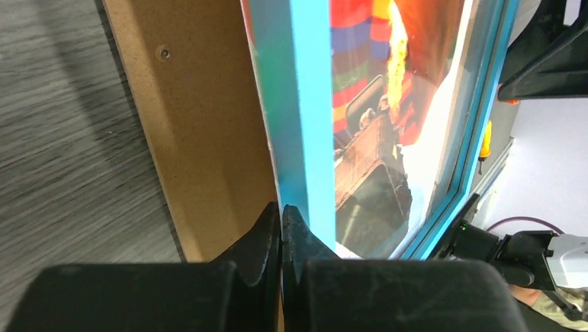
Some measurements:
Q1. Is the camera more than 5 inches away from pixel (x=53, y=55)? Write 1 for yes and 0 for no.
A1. 0

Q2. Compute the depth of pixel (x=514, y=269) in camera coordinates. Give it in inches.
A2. about 19.2 inches

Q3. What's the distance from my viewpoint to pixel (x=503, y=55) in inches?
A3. about 14.1 inches

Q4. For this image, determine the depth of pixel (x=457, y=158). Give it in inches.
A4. about 17.0 inches

